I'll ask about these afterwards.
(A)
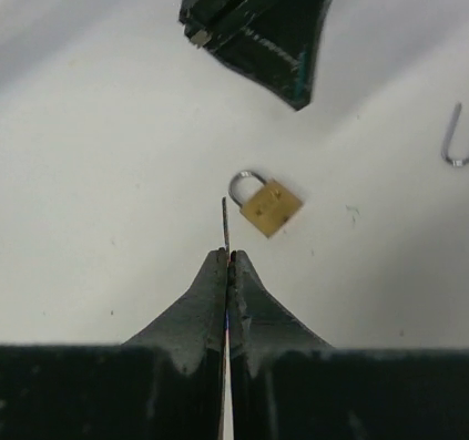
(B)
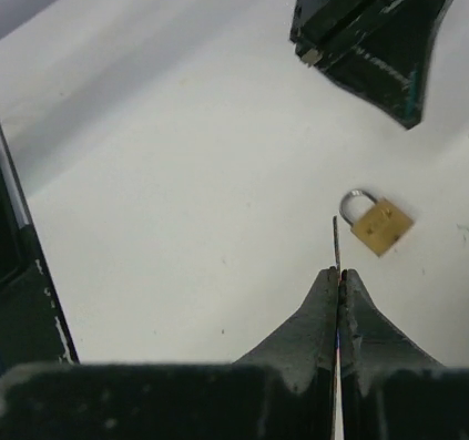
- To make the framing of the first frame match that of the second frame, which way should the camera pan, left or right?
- left
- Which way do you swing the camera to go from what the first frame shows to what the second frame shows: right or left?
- left
